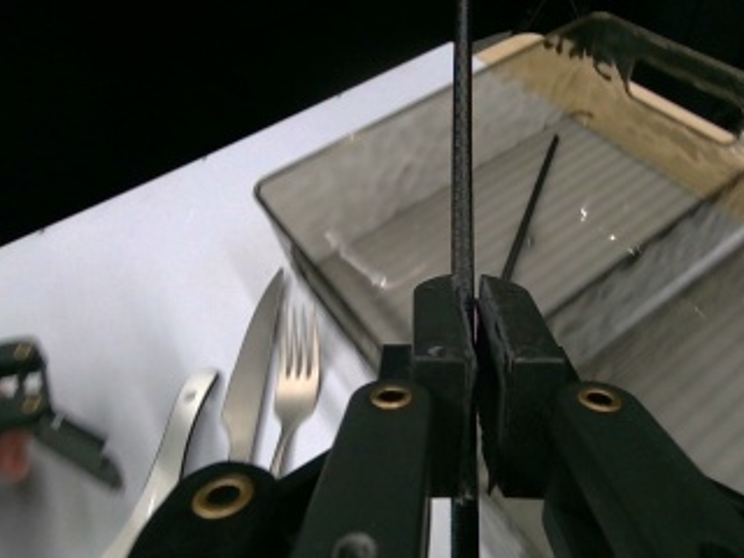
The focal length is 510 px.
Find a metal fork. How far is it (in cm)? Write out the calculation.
Pixel: (298, 382)
Edge pixels: (275, 389), (317, 393)
Size in pixels = √((317 - 275)² + (393 - 389)²) = 42 px
Physical size ≈ 2.3 cm
Depth = focal length × physical size / size in pixels = 510 × 2.3 / 42 = 27.9 cm
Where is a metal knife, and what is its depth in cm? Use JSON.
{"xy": [247, 384], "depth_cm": 27.5}
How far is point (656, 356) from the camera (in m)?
0.259
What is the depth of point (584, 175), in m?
0.347
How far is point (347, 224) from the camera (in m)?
0.321
